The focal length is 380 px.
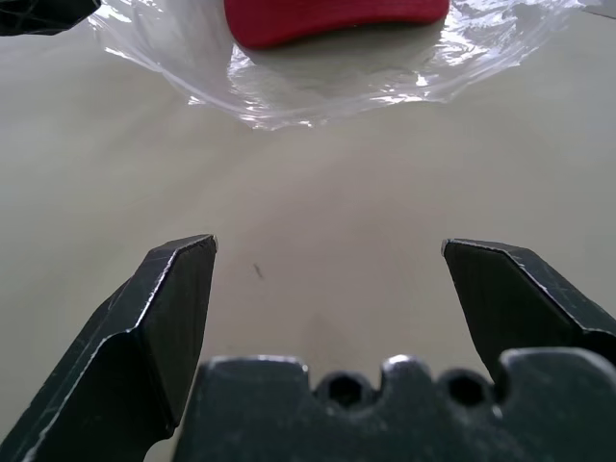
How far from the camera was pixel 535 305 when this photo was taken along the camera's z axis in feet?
0.218

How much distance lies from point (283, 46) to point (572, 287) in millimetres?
269

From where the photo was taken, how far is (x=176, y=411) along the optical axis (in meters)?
0.067

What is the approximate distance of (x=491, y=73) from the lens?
0.223 metres

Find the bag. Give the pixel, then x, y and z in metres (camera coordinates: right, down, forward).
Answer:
[318,92], at (0.010, -0.088, 0.241)

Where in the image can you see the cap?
[332,16]

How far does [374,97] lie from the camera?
229mm

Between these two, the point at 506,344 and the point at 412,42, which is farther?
the point at 412,42

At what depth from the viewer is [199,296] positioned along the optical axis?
8.5 cm

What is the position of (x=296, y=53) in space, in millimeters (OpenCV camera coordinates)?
(-4, -129, 274)

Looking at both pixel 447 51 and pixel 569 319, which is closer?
pixel 569 319

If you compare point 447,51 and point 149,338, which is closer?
point 149,338

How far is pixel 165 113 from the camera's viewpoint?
0.806ft

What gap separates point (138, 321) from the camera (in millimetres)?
58

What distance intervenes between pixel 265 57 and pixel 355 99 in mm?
89

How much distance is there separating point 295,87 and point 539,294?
0.706 feet

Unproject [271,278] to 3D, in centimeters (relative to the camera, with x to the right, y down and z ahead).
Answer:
(-1.2, 1.9, 14.6)

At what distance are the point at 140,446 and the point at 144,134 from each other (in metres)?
0.211

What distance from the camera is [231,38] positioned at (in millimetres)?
299
